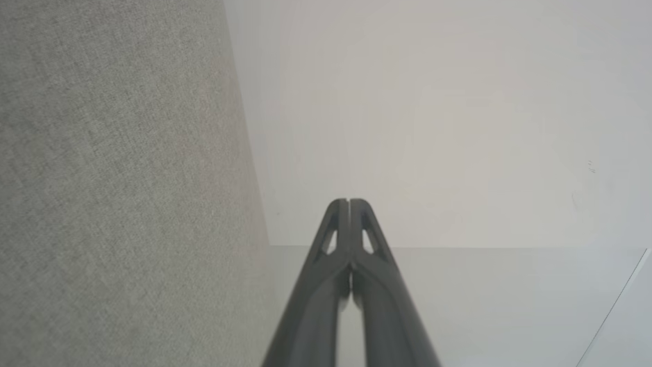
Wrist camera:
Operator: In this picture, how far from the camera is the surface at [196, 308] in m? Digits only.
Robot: 0.286
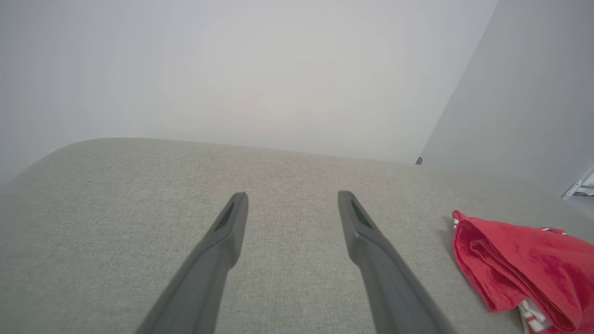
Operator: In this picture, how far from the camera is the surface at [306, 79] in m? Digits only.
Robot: 0.610
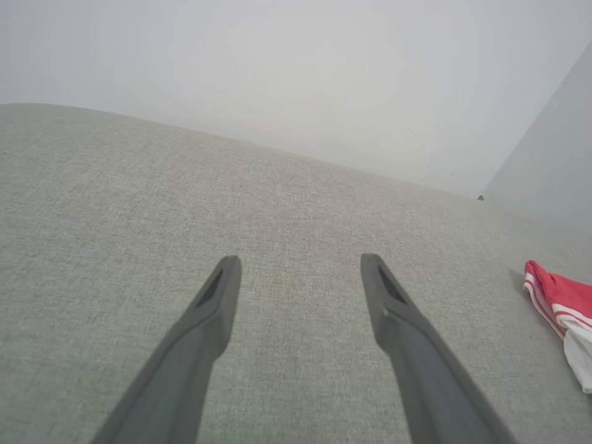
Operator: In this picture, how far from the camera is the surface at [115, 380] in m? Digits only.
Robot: 0.150
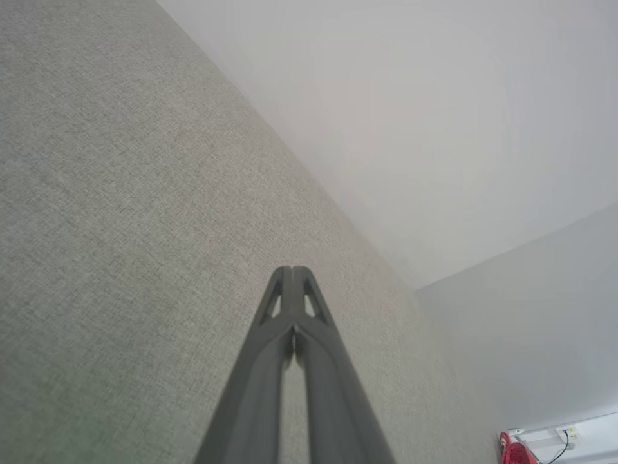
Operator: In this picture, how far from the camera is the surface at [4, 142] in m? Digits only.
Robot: 0.148
